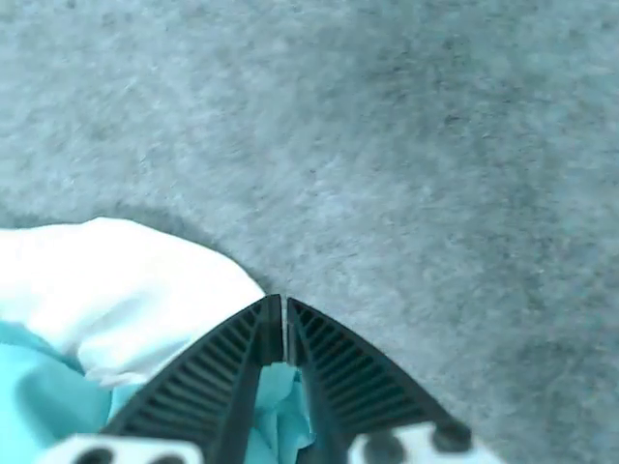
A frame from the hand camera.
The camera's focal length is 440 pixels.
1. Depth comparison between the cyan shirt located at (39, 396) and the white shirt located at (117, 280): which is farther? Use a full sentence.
Between the cyan shirt located at (39, 396) and the white shirt located at (117, 280), the greater distance from the camera belongs to the white shirt.
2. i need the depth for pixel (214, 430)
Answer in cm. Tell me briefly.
The range from the camera to pixel (214, 430) is 8.0 centimeters.
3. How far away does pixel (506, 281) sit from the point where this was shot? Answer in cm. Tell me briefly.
Pixel (506, 281) has a depth from the camera of 21.9 centimeters.
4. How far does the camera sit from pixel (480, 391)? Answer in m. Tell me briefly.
Looking through the camera, pixel (480, 391) is about 0.230 meters away.
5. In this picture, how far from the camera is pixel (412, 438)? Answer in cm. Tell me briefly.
The range from the camera to pixel (412, 438) is 7.5 centimeters.
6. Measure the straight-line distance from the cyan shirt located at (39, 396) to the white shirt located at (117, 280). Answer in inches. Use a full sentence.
Taking depth into account, the cyan shirt located at (39, 396) and the white shirt located at (117, 280) are 2.5 inches apart.
